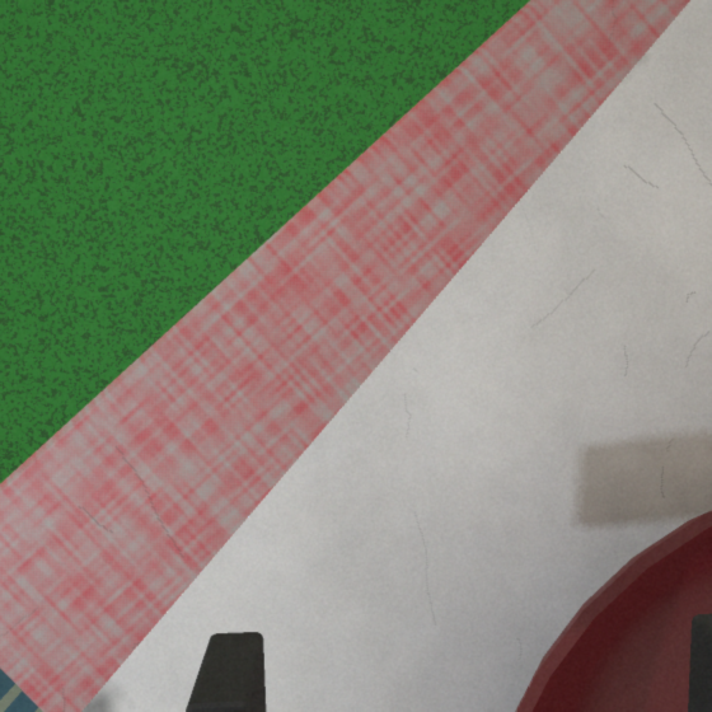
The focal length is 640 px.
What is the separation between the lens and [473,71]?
183mm

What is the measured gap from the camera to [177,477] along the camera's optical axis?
187mm

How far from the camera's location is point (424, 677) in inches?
7.50

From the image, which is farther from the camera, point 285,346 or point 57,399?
point 57,399

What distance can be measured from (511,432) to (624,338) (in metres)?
0.043

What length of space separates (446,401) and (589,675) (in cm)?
8.6

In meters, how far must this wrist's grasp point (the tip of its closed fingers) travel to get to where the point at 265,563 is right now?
0.089

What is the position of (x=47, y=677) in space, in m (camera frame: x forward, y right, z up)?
(0.190, -0.091, -0.095)

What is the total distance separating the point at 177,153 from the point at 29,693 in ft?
2.931

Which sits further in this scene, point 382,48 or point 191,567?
point 382,48

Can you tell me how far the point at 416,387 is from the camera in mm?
186

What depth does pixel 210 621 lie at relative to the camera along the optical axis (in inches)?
7.41

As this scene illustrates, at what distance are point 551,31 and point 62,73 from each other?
975mm

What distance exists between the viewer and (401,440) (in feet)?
0.612

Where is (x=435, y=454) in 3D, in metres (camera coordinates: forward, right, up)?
(0.187, 0.023, -0.029)

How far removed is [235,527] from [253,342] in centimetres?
5.4

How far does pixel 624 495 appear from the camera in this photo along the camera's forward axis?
18.9 centimetres

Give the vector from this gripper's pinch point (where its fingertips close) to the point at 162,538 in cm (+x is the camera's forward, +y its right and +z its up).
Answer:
(7.5, -7.8, 0.2)

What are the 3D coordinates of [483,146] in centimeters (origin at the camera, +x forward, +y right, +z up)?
(18.4, 3.7, 6.0)

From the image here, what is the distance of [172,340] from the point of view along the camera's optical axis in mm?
185

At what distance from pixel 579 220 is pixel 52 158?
0.971 m

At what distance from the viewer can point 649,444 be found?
0.617 feet
